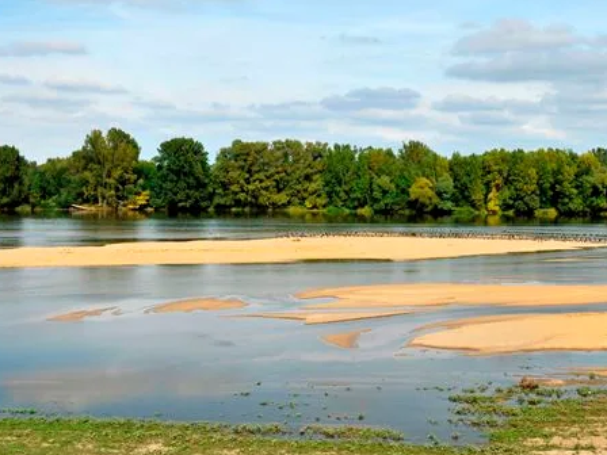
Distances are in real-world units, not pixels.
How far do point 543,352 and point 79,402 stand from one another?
40.5ft

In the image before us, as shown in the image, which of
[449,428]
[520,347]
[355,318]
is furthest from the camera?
[355,318]

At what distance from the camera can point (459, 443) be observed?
50.9 feet

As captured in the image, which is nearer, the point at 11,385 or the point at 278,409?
the point at 278,409

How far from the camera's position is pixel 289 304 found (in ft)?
121

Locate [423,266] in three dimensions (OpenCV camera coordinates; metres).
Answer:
(7.48, 2.43, 55.78)

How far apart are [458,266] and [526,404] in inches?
1478

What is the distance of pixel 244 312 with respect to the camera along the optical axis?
34780 mm

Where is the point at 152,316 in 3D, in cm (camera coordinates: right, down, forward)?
(-554, 327, 3421)

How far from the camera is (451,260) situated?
59.9 m

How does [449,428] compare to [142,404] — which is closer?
[449,428]

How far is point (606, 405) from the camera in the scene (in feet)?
58.1

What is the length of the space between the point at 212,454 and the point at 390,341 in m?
12.9

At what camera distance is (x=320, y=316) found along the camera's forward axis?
3295 centimetres

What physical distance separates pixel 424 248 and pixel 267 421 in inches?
2178

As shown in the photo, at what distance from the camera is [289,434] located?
54.4 feet

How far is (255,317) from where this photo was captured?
33.2 m

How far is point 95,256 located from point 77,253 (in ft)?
9.13

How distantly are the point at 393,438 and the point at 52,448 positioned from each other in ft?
18.8

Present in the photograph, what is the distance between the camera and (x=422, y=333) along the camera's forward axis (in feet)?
93.7

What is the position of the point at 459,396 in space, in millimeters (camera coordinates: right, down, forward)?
(3380, 3644, 19367)

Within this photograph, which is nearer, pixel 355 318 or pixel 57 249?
pixel 355 318

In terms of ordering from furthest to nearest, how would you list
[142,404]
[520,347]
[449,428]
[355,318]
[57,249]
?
[57,249] → [355,318] → [520,347] → [142,404] → [449,428]
